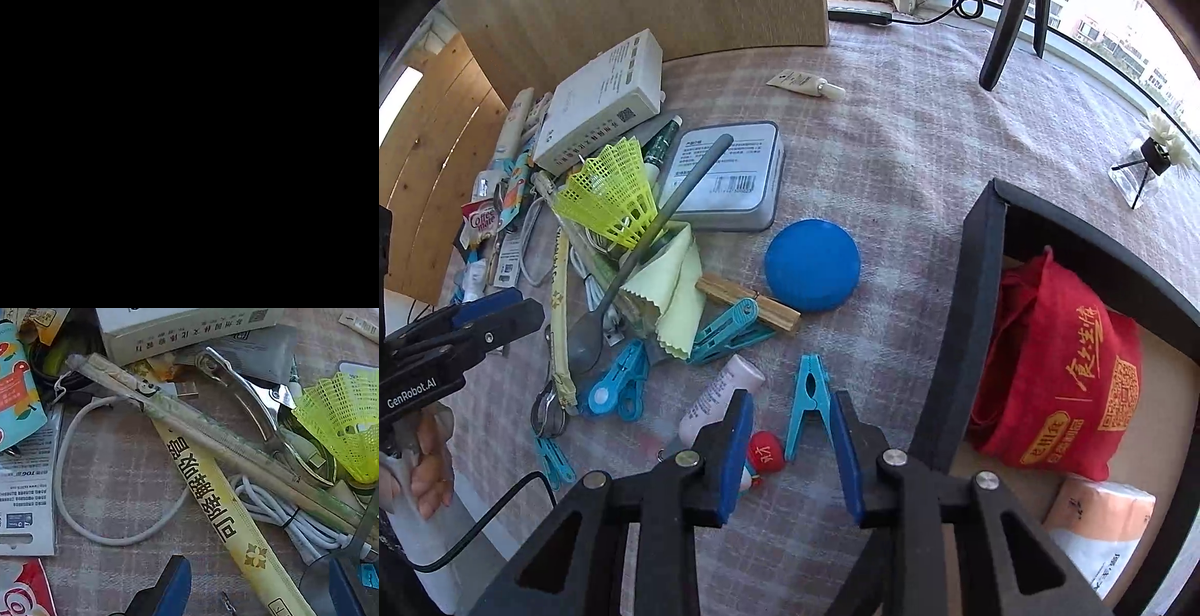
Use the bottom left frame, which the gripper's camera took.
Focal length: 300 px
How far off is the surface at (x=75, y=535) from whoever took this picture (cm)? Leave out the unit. 15.6
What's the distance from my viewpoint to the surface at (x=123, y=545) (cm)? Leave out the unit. 15.6
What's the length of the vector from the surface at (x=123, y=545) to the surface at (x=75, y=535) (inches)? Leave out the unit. 1.1
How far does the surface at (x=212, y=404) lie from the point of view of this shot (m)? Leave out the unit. 0.188
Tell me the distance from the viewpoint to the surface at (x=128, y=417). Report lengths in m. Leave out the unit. 0.182
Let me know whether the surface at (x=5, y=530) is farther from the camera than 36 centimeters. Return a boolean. false
